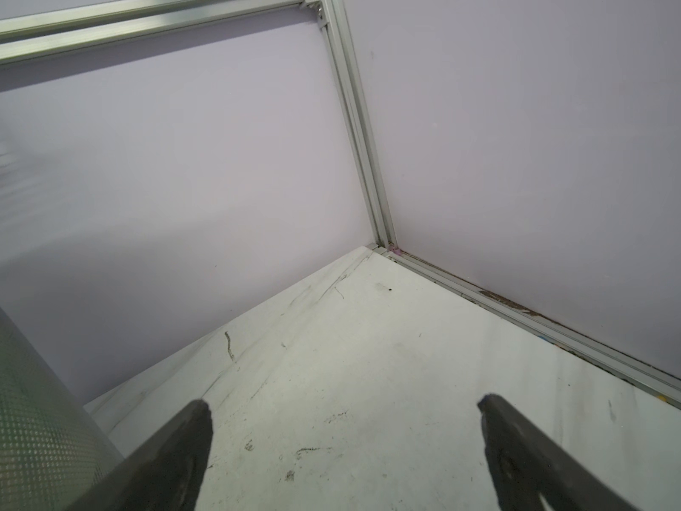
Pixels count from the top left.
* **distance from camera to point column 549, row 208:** 29.5 centimeters
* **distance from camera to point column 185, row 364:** 41.1 centimeters
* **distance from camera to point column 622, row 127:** 22.0 centimeters
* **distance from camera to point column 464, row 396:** 25.9 centimeters
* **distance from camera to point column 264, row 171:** 45.7 centimeters
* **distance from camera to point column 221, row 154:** 42.1 centimeters
